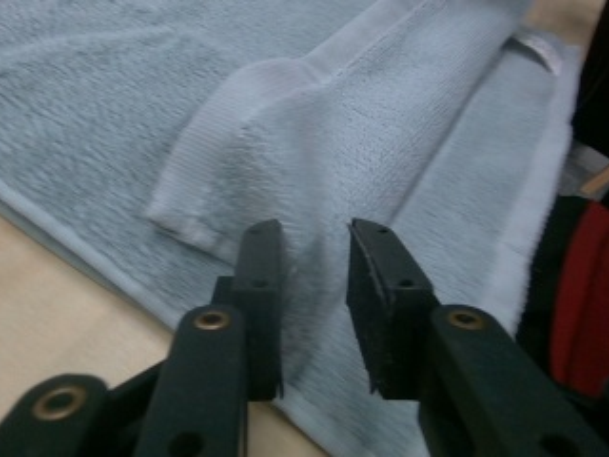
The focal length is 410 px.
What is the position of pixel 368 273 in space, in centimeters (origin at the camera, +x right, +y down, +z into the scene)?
(1.3, 0.9, 8.7)

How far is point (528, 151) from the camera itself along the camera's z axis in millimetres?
250

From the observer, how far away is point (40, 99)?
6.28 inches

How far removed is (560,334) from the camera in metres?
0.226

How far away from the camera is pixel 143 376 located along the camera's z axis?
6.7cm

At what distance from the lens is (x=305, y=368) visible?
11.8 centimetres

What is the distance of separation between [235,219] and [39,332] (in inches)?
2.62

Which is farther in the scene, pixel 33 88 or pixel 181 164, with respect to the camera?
pixel 33 88

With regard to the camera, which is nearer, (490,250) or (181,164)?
(181,164)

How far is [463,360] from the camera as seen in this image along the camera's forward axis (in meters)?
0.062

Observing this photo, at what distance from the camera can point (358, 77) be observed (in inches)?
8.65

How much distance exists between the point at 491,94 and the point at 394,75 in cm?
9.0

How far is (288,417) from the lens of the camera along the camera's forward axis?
0.107 meters

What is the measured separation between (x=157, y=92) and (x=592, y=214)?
0.304m

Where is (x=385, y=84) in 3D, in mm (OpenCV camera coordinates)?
(42, -76, 221)

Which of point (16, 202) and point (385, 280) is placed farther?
point (16, 202)

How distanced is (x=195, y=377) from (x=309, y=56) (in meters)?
0.196

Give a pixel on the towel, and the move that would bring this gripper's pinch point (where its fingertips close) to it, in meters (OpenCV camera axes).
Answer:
[257,174], offset (-0.015, -0.023, 0.005)
